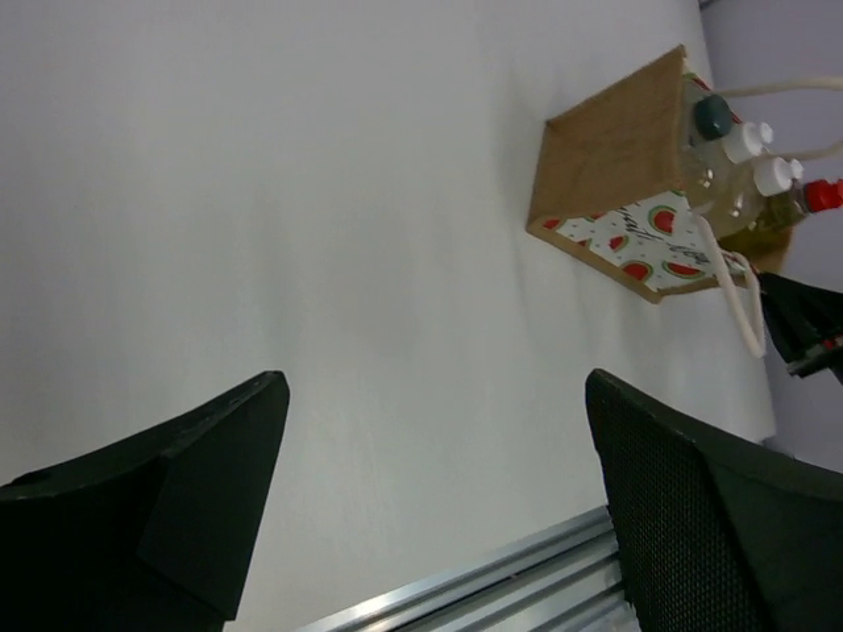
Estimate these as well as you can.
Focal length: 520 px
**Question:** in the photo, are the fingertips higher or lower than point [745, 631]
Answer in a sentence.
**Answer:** The fingertips are higher in the photo.

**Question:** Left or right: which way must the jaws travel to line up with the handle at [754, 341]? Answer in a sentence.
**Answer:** Relative to the end effector, the handle at [754, 341] falls on the right.

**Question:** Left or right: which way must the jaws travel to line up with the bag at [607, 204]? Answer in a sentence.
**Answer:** Relative to the end effector, the bag at [607, 204] falls on the right.

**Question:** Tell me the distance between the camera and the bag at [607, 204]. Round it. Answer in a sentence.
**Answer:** The range from the camera to the bag at [607, 204] is 18in.

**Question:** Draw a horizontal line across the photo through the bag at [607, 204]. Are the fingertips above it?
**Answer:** No.

